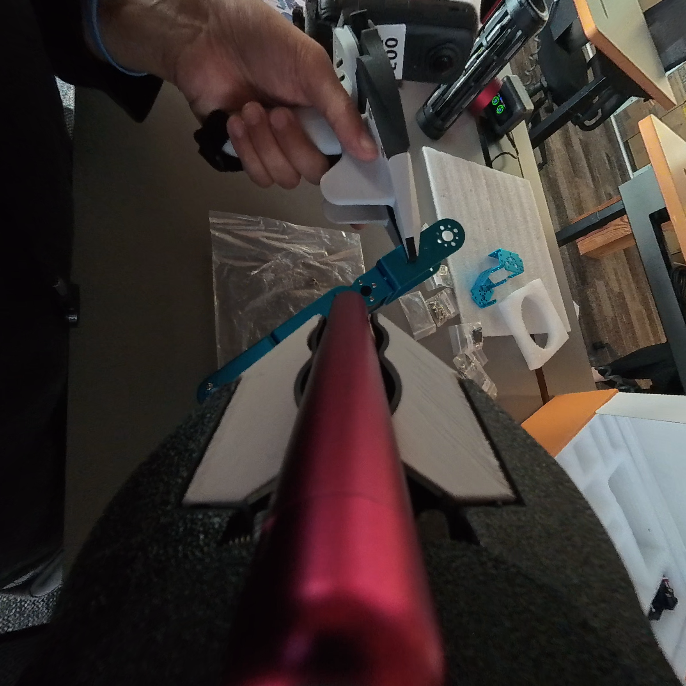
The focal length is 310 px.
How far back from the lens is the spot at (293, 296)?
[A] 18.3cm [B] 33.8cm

B

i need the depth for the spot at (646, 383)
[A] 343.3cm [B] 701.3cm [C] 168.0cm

C

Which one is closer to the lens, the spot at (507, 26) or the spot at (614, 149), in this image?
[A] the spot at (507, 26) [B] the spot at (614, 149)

A

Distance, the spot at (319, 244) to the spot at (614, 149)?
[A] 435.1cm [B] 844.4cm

A

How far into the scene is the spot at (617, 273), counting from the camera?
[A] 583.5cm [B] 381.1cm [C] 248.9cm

C

